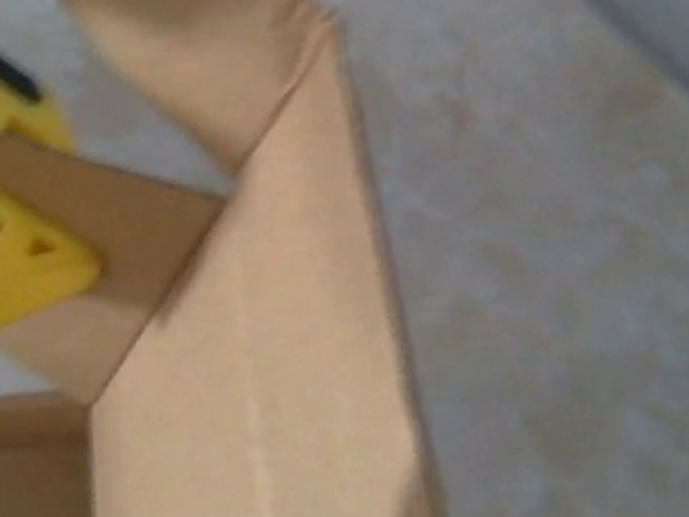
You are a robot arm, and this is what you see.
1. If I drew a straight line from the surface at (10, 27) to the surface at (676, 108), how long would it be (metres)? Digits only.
0.343
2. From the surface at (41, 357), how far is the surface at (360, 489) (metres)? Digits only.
0.159
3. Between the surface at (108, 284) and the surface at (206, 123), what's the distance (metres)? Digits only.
0.067
